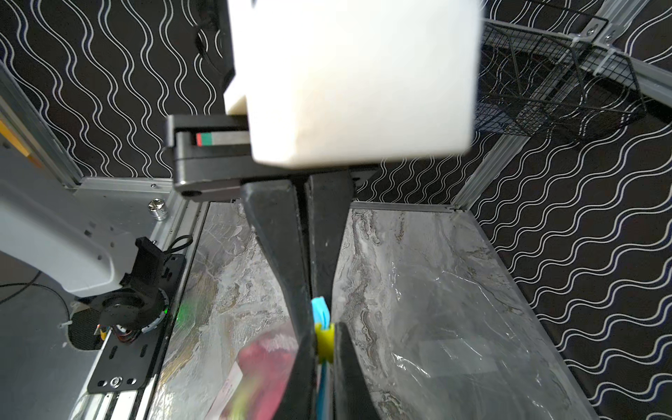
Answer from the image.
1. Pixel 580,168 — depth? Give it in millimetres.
Looks like 473 millimetres.
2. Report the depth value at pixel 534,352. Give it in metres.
It's 0.459 metres away.
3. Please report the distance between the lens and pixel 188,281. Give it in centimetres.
The camera is 42.9 centimetres from pixel 188,281.
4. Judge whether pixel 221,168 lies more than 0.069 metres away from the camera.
yes
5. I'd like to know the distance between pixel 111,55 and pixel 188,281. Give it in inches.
My estimate is 14.6 inches.
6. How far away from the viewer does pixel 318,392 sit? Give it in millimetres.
Approximately 80 millimetres.
